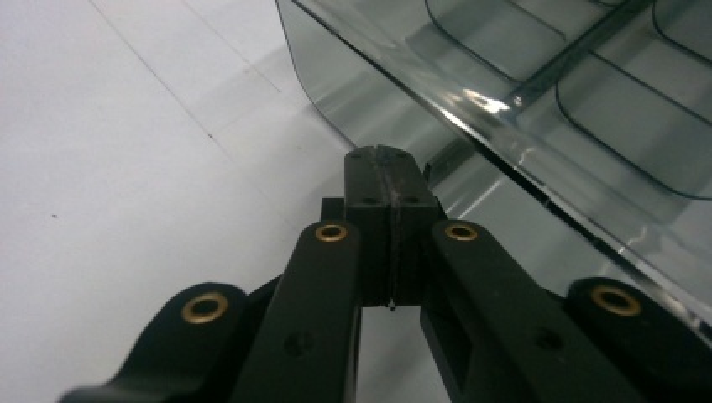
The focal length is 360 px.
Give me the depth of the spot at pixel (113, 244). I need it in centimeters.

11.1 cm.

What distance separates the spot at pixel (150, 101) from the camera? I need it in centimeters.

13.4 cm.

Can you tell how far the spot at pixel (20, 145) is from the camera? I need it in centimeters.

12.7 cm.

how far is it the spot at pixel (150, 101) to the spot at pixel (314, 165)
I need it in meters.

0.069 m.

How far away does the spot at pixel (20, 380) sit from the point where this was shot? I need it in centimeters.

9.5 cm.

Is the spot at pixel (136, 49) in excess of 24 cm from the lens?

Nope.

